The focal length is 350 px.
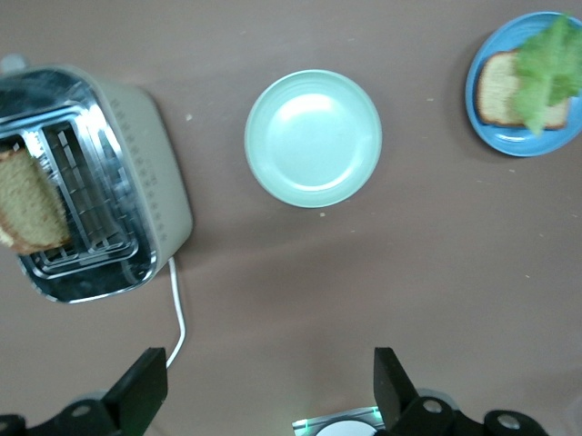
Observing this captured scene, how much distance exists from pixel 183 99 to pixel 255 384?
0.507 meters

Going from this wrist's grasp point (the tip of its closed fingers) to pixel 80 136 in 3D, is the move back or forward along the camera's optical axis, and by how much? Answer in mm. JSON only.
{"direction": "forward", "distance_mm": 193}

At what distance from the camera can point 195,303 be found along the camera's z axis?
1.977 ft

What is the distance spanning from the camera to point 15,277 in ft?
1.906

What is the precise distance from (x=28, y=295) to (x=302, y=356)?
480mm

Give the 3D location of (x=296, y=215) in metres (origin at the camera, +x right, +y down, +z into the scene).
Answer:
(0.005, -0.010, 0.570)

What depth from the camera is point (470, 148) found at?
551 millimetres

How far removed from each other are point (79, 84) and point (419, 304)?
0.583 meters

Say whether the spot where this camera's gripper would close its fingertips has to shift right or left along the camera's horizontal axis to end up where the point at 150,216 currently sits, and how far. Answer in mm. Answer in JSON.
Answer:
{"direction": "left", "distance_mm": 150}

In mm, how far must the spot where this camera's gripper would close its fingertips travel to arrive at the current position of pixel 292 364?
514

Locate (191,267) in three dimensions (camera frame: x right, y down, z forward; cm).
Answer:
(-17.1, 7.6, 58.6)

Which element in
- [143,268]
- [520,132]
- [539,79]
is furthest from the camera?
[520,132]

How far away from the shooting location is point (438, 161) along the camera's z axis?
0.555 metres

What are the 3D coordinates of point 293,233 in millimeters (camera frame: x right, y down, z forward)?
(-1, 20, 577)

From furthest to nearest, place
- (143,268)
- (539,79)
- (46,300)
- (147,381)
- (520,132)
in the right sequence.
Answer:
(46,300) > (520,132) > (539,79) > (143,268) > (147,381)

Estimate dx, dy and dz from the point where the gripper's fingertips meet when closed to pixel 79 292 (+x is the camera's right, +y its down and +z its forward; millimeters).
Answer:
(-234, 19, 234)

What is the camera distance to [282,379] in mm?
645

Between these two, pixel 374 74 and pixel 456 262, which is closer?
pixel 374 74

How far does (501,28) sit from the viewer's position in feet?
1.624

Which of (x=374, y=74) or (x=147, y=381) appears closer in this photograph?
(x=147, y=381)

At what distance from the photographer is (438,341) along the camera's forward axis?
63.5 cm

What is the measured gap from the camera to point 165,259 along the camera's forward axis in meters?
0.434

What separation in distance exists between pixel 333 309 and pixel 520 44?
1.637 feet

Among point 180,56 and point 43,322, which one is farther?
point 43,322

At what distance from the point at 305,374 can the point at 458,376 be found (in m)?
0.289

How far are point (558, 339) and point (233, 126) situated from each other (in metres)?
0.690

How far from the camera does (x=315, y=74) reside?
19.66 inches
